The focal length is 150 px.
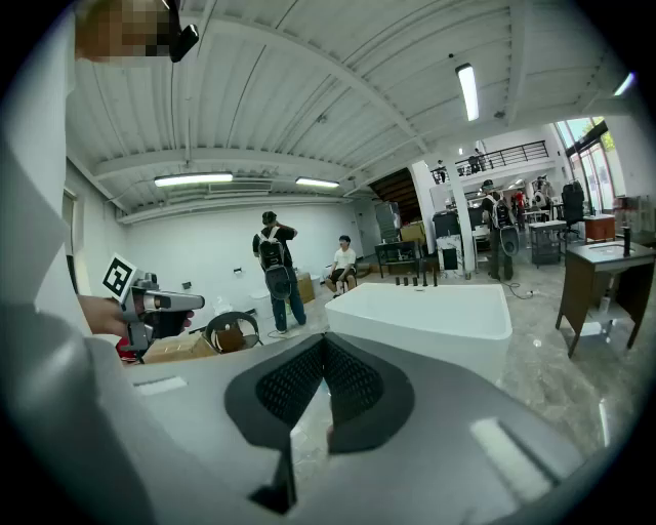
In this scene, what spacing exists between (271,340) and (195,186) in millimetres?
3149

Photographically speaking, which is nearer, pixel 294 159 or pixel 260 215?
pixel 294 159

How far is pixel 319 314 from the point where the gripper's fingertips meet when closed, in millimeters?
2745

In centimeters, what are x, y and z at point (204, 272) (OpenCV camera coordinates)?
(-260.4, 29.3, 283.2)

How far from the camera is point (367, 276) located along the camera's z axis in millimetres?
4364

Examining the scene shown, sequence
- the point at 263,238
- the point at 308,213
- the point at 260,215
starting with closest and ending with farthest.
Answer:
the point at 263,238, the point at 260,215, the point at 308,213

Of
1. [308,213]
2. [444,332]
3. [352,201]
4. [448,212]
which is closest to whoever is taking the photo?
[444,332]

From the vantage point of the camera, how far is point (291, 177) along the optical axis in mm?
3248

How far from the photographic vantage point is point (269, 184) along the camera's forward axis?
120.72 inches

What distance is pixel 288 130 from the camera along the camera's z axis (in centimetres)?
183.3

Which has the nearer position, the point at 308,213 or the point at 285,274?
the point at 285,274

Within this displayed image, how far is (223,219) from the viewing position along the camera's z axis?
3175 mm

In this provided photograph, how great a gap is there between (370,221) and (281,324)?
5.61 meters

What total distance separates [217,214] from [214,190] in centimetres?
86.2

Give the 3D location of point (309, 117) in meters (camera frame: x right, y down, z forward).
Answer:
(-0.220, -1.905, 1.648)

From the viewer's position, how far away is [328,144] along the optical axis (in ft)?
7.78

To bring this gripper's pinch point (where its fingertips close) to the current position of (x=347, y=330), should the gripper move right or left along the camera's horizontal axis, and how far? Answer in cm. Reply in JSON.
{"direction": "right", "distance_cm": 21.1}

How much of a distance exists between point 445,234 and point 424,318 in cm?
326.6

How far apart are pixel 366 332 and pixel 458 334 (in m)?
0.67

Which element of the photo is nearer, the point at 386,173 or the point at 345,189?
the point at 386,173

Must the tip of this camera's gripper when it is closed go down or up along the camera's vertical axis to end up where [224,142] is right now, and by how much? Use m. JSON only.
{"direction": "up", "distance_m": 1.688}

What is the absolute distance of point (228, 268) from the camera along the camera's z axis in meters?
3.15

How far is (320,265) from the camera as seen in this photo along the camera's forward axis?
4.81m

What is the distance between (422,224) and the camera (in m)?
3.50

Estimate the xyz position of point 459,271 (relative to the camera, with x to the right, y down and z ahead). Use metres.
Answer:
(2.615, 0.244, 2.452)

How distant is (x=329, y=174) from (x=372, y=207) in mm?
3419

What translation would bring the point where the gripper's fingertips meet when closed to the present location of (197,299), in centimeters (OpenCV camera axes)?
(-25.1, 3.0, 14.7)
